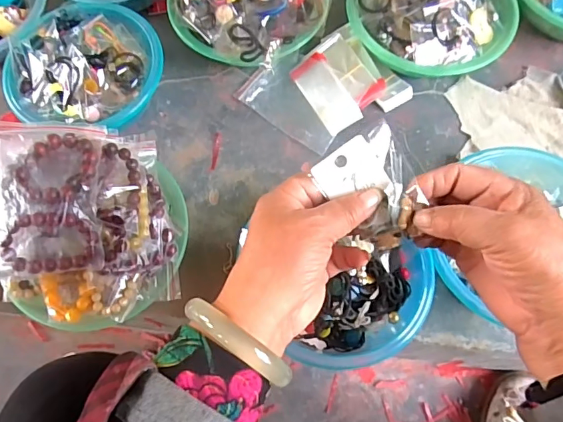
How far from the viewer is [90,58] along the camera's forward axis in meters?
0.625

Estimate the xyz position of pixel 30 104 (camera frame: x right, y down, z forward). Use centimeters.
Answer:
(-35.1, -14.9, 62.0)

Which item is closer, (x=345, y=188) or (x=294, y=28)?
(x=345, y=188)

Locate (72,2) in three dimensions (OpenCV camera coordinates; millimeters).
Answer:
(-313, -314, 670)

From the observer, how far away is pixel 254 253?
0.881 feet

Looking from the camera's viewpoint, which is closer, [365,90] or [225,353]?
[225,353]

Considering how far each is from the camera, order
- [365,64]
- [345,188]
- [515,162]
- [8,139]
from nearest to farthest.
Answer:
[345,188] < [8,139] < [515,162] < [365,64]

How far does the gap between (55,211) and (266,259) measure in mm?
293

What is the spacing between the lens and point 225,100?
0.704 meters

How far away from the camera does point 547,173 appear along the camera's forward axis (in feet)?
2.016

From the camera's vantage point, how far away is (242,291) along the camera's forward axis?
26.2cm

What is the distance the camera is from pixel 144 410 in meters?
0.235

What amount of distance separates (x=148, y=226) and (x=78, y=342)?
0.375 m

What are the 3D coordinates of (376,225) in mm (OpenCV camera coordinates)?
(63, 10, 313)

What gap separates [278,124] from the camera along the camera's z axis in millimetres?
697

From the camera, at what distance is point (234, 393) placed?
0.806ft

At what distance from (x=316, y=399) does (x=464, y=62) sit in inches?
21.67

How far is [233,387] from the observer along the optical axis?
0.804 ft

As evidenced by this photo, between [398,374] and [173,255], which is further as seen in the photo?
[398,374]

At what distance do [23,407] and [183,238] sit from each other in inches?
11.25

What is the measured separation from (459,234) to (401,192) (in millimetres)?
44

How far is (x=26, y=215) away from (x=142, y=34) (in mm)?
339

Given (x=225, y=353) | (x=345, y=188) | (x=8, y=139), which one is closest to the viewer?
(x=225, y=353)
